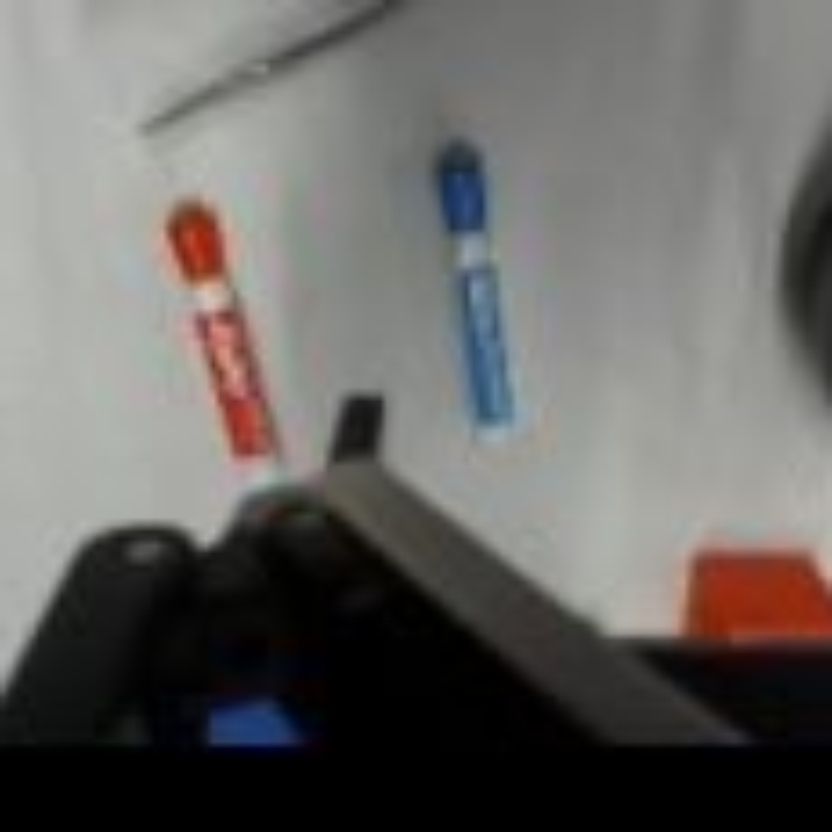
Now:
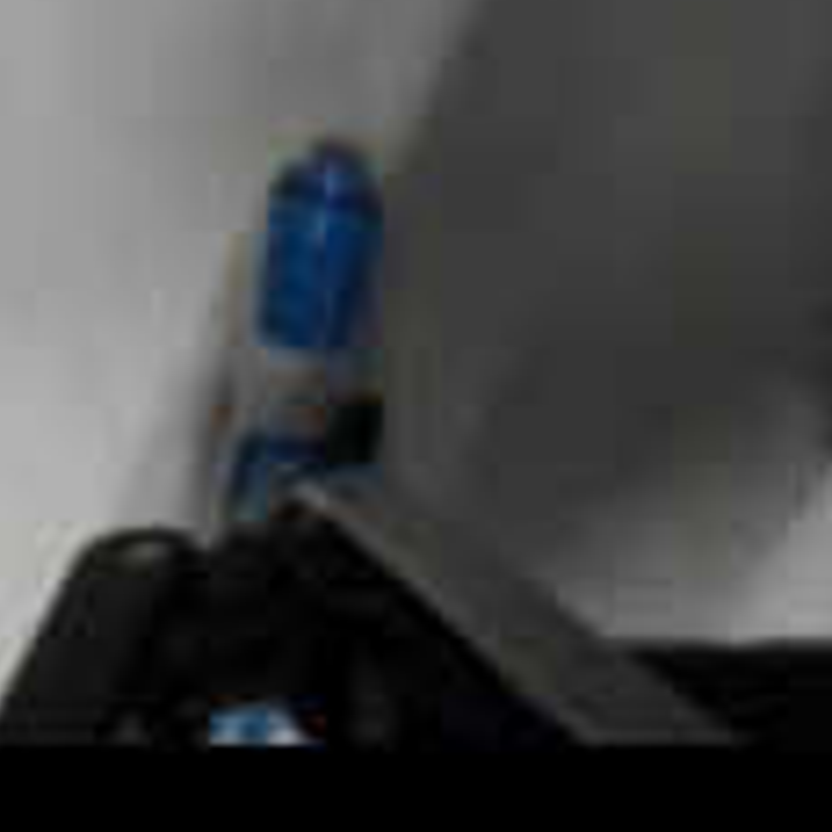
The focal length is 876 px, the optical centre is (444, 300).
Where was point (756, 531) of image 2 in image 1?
[684, 242]
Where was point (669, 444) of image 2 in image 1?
[625, 217]
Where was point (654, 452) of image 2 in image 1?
[620, 223]
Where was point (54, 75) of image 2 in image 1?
[319, 165]
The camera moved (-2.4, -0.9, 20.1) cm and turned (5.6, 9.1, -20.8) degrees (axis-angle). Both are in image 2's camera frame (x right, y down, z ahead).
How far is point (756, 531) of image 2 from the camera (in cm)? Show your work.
In image 1: (684, 242)
Lens distortion: small
With the camera's turn undone = (684, 242) rotated by (-5.6, -9.1, 20.8) degrees = (532, 388)
Shift in x = 532 - 756 = -224 px
Pixels from centre = 532 - 444 = 88 px
Depth = (focal length × move right - pixels from centre × move ahead) / shift = (876 × (-2.4) - 88 × 20.1) / (-224) = (-2102.4 - 1768.8) / (-224) = -3871.2 / (-224) = 17.3 cm
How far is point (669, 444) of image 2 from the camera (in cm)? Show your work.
In image 1: (625, 217)
Lens distortion: small
With the camera's turn undone = (625, 217) rotated by (-5.6, -9.1, 20.8) degrees = (488, 345)
Shift in x = 488 - 669 = -181 px
Pixels from centre = 488 - 444 = 44 px
Depth = (focal length × move right - pixels from centre × move ahead) / shift = (876 × (-2.4) - 44 × 20.1) / (-181) = (-2102.4 - 884.4) / (-181) = -2986.8 / (-181) = 16.5 cm
